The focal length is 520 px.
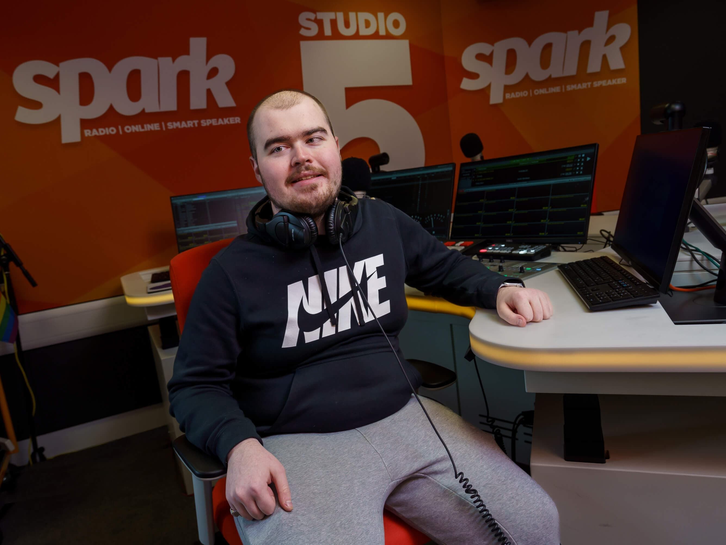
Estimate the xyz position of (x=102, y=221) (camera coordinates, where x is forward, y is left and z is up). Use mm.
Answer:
(2762, 1395, 274)

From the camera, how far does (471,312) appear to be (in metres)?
1.40

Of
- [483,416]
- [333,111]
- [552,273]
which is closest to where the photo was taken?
[552,273]

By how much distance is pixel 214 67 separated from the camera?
294cm

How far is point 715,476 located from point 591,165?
3.34 feet

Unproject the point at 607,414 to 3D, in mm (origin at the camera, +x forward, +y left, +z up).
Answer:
(1298, -601, -348)

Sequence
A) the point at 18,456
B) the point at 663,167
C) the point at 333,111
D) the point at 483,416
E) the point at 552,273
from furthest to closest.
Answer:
the point at 333,111, the point at 18,456, the point at 483,416, the point at 552,273, the point at 663,167

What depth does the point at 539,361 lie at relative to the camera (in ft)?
3.26

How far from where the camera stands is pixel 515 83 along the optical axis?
12.6 ft

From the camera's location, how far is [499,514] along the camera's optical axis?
41.8 inches

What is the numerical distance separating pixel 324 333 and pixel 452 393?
3.63 ft

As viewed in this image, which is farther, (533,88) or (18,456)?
(533,88)

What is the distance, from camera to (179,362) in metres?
1.16

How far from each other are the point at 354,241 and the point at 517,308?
43 cm

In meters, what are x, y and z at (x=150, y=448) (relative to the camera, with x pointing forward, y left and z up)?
(2.77, 1.14, -0.94)

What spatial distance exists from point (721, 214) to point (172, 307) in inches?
82.3

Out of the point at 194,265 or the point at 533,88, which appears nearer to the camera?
the point at 194,265

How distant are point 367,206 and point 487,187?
0.75 meters

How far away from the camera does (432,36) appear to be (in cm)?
374

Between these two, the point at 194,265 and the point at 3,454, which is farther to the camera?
the point at 3,454

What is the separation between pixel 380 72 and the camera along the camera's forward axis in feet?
11.6

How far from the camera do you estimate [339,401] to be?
118 centimetres

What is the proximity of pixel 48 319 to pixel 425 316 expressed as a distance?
1.99 metres
